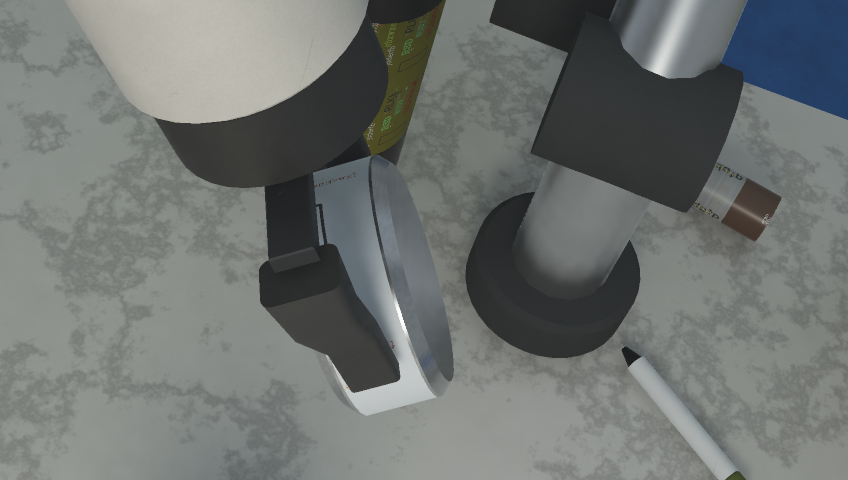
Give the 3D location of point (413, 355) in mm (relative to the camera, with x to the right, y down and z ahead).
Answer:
(-3, 36, 413)

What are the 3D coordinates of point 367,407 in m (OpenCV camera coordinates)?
(-0.019, 0.055, 0.432)

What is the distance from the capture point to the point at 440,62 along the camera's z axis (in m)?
0.873

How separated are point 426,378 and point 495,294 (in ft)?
1.056

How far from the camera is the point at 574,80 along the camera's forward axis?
0.615 m

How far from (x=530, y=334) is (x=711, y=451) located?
0.394ft

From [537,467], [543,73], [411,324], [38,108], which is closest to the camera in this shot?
[411,324]

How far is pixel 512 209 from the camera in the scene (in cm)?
77.2

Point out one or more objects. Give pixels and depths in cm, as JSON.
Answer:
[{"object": "can", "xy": [386, 279], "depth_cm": 40.5}]

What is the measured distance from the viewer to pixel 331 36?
0.334 m

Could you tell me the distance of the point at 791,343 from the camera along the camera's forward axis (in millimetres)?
802

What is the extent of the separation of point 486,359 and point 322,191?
34.6 cm

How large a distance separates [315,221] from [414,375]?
0.279ft

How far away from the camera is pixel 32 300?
2.355ft

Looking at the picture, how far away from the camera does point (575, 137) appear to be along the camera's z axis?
0.626 metres

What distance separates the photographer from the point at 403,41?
2.255 feet

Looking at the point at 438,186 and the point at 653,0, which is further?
the point at 438,186

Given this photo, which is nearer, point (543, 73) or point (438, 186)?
point (438, 186)
